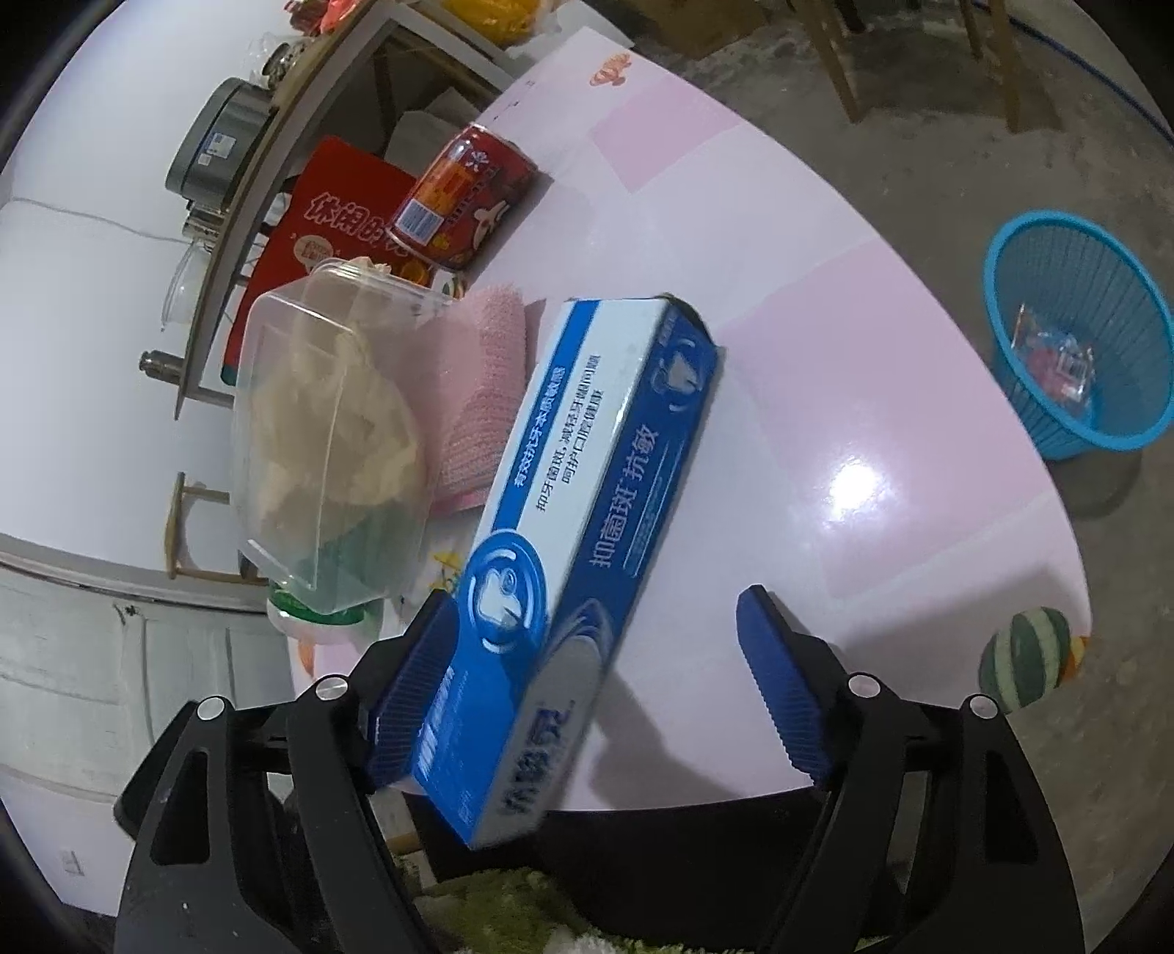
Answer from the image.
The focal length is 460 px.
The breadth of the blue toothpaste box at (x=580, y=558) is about 59 millimeters.
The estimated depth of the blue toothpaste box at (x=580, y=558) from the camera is 129 millimeters.
